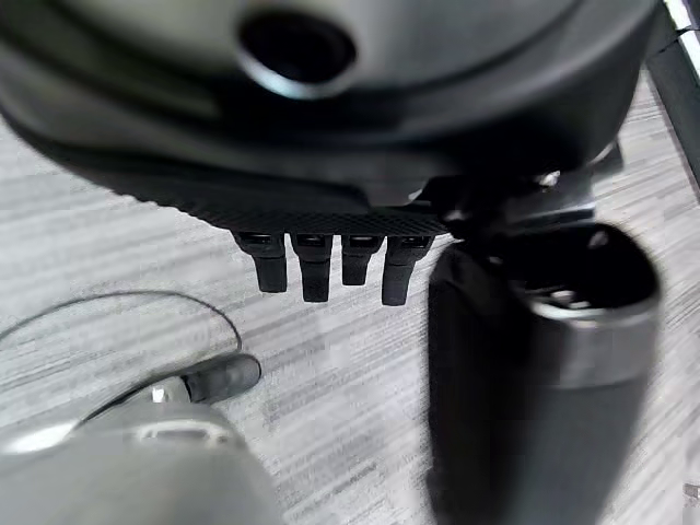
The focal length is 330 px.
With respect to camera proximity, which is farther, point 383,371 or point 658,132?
point 658,132

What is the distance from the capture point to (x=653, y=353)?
79 mm

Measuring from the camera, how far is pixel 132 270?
20.85 inches

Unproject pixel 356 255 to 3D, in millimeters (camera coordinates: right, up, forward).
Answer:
(-4, 8, 131)

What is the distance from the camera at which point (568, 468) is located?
0.088 m

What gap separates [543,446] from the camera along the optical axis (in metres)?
0.085

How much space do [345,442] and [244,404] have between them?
19.5 cm

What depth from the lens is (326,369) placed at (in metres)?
0.613

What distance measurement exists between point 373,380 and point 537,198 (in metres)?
0.618

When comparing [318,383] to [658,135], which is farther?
[658,135]

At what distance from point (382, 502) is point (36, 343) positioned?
0.619 m

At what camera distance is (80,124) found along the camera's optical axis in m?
0.051

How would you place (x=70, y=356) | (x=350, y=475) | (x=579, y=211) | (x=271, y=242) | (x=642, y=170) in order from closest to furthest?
1. (x=579, y=211)
2. (x=271, y=242)
3. (x=70, y=356)
4. (x=350, y=475)
5. (x=642, y=170)

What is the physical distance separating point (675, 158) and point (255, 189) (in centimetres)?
139.9

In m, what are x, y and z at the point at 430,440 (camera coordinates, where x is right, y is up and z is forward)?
(0.024, -0.060, 0.121)

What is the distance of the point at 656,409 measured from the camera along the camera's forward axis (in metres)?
0.890

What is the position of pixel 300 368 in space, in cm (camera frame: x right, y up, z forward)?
(-11.9, -16.5, 59.7)

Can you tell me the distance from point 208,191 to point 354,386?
0.603 m

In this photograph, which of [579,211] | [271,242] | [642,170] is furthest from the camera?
[642,170]

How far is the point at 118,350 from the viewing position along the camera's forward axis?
1.661 feet

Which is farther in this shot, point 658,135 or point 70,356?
point 658,135

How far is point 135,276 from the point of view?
53.0cm

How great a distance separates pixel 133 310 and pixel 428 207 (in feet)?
1.935
